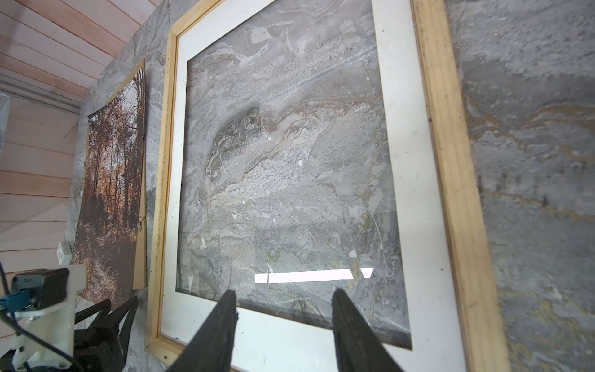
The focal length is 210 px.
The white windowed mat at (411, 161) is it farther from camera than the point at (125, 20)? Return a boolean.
False
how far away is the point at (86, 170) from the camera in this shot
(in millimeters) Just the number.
516
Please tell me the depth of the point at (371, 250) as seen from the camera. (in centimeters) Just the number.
15.4
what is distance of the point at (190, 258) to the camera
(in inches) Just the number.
10.3
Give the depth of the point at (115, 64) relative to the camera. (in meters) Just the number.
0.512
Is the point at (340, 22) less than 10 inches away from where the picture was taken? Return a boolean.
True
